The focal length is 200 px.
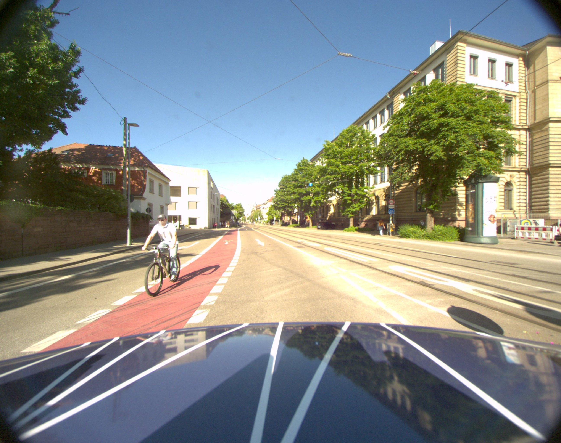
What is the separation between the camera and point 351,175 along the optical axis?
25081 mm

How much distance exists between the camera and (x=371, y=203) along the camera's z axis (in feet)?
105

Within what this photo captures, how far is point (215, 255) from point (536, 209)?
103ft

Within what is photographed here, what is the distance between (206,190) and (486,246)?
45.3 m

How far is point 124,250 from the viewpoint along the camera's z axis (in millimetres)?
12601

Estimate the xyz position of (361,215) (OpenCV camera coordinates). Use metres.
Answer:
(14.31, -1.54, 35.11)

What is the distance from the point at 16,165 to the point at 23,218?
237 inches

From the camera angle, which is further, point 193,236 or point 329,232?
point 329,232

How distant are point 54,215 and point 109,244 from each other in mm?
4690

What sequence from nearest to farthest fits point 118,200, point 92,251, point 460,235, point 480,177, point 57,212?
point 57,212
point 92,251
point 480,177
point 460,235
point 118,200

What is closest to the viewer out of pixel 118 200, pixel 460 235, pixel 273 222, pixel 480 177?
pixel 480 177

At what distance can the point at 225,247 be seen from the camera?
13548 millimetres

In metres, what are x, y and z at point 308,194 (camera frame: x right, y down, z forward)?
(5.85, -6.42, 43.27)

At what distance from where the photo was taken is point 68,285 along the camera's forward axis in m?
5.88

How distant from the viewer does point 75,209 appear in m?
12.6

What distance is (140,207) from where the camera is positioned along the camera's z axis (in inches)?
868

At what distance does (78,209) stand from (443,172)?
25.2m

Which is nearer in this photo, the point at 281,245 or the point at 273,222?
the point at 281,245

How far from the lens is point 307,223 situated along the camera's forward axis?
66.1 metres

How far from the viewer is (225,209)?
76.9 m

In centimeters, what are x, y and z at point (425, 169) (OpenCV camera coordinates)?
(1134, -427, 1557)

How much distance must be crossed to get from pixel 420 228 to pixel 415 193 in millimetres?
8284

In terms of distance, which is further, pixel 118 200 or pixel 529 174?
pixel 529 174
